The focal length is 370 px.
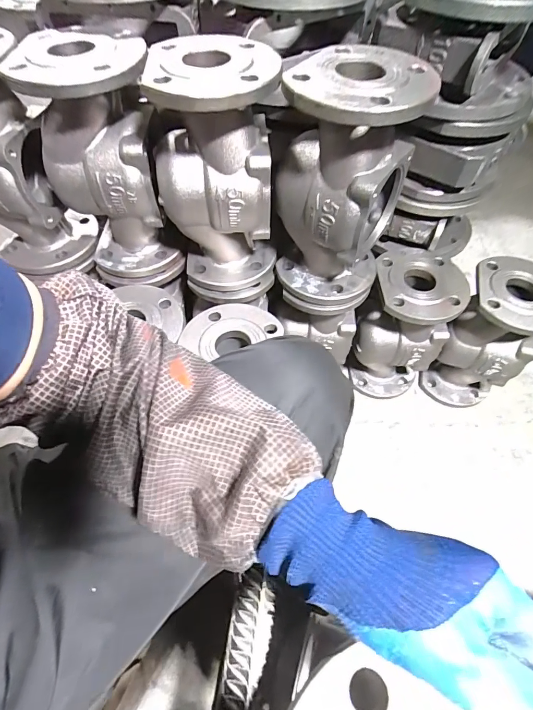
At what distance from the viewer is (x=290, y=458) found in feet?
0.641

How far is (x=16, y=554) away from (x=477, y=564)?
29.9 centimetres

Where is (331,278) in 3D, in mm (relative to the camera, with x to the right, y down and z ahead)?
(100, -118, 564)

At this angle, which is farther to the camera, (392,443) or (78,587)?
(392,443)

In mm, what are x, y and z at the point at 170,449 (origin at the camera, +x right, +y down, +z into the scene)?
(-52, 52, 201)

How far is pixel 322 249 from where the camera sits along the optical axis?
1.696ft

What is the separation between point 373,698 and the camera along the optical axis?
6.78 inches

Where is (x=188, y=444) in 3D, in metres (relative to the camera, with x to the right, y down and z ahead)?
(-0.043, 0.049, 0.201)

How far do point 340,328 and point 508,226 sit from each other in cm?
79.9

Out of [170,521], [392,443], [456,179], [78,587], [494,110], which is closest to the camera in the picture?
[170,521]

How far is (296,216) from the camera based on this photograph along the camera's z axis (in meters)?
0.478

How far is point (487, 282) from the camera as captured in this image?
592 mm

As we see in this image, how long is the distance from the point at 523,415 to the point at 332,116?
709 mm

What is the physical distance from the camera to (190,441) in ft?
0.660

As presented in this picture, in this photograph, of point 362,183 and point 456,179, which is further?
point 456,179

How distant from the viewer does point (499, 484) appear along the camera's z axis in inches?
26.49

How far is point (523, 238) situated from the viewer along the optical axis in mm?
1077

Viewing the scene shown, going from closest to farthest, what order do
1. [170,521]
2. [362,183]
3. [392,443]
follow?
[170,521] < [362,183] < [392,443]

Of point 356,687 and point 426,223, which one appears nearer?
point 356,687

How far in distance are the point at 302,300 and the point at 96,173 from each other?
0.319 metres

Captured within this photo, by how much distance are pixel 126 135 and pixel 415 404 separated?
683 mm

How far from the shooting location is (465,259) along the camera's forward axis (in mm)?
1031

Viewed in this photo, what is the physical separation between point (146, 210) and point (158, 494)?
420 mm
